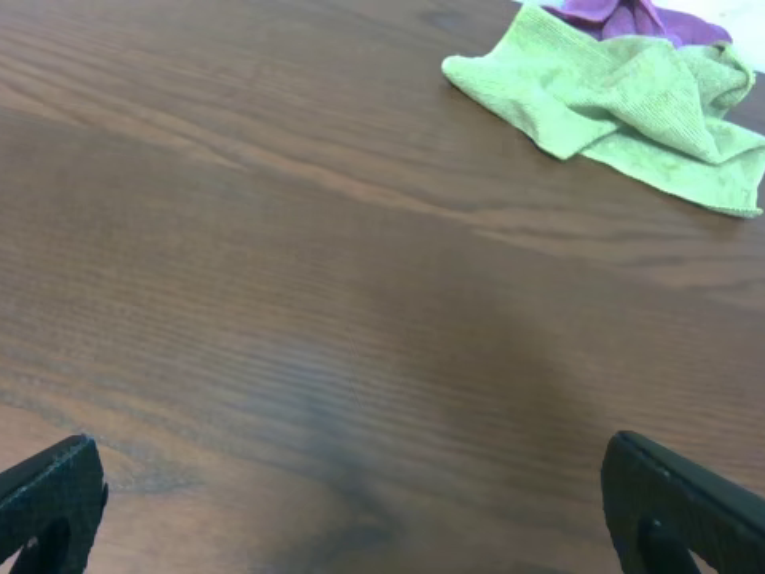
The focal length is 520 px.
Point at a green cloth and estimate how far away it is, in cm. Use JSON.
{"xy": [620, 101], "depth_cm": 37.4}
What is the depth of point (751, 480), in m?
0.254
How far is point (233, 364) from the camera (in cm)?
24.0
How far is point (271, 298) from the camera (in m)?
0.265
